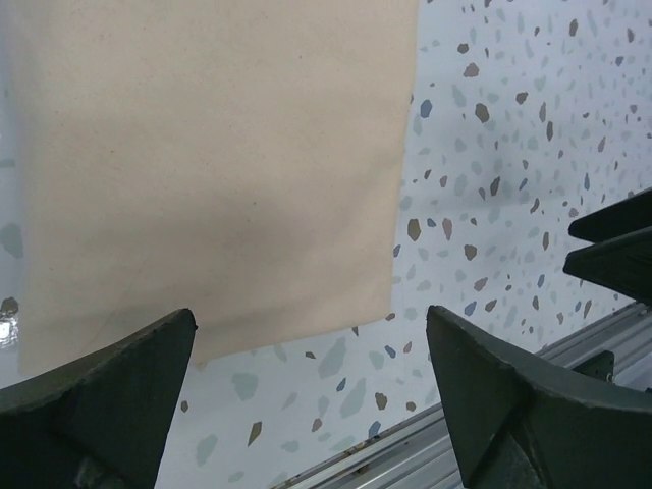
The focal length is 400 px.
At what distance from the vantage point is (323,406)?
0.31 meters

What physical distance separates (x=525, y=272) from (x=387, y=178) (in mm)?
221

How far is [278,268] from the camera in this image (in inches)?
10.61

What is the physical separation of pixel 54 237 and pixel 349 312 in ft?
0.65

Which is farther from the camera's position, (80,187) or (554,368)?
(80,187)

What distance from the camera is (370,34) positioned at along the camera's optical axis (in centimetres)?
28.4

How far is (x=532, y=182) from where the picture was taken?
416 mm

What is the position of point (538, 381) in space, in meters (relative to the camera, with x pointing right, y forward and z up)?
(0.041, 0.079, -0.027)

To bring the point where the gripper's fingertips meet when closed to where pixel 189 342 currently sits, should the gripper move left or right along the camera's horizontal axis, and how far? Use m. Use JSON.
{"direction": "left", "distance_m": 0.042}

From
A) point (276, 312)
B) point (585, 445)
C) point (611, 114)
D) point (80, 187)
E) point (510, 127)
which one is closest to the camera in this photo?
point (585, 445)

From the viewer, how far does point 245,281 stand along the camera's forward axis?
25.8 centimetres

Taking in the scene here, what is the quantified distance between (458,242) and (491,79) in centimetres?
15.2

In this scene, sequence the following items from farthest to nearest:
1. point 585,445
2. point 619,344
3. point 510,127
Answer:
point 619,344
point 510,127
point 585,445

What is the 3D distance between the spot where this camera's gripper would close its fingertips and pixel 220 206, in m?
0.12

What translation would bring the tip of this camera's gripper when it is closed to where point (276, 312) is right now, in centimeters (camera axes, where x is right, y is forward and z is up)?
(-3.0, 12.5, -2.0)

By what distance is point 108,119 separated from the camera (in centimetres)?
20.6

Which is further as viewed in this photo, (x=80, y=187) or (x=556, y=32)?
(x=556, y=32)

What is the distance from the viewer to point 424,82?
1.043 feet

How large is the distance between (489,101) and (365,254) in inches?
7.55

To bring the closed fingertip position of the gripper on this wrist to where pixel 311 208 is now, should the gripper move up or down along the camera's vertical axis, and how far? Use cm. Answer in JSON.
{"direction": "up", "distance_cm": 5.2}

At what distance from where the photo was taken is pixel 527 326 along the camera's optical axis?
447 millimetres

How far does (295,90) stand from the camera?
0.850 feet

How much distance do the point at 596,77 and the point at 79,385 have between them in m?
0.57

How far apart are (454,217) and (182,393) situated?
0.26 metres

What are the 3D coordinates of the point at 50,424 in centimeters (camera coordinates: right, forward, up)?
(-5.1, 7.1, -3.2)

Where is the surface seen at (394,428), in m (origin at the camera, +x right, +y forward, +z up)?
(0.056, 0.355, -0.162)
